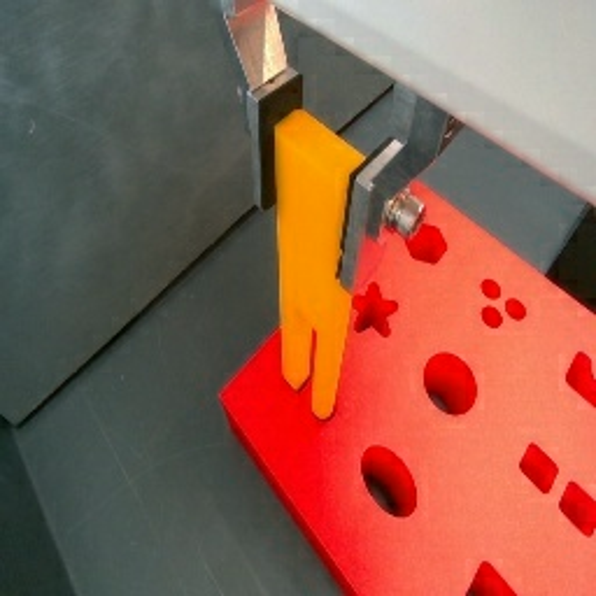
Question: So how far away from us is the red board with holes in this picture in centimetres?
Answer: 22.4

